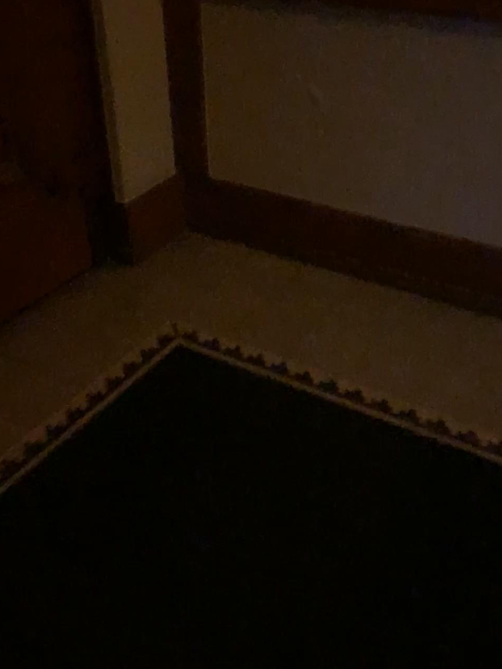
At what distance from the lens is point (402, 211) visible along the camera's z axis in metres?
2.63

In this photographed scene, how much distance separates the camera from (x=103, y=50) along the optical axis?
2.51 metres

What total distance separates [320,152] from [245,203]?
1.22 ft

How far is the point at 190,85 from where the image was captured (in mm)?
2825

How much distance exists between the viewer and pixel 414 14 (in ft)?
7.47

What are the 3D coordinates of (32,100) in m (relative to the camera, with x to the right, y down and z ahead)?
(-0.64, -0.69, 2.41)

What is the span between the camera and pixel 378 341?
8.26ft

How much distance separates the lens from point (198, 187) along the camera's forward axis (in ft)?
9.87

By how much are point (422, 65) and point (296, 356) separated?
0.91 metres

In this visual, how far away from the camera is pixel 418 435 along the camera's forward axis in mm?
2162

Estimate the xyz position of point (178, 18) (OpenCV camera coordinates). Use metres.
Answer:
(-0.24, -1.04, 2.70)

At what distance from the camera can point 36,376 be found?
2.39 meters

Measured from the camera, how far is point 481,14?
217 centimetres

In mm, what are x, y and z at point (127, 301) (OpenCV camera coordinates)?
(-407, -108, 2733)

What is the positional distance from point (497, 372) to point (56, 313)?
53.9 inches
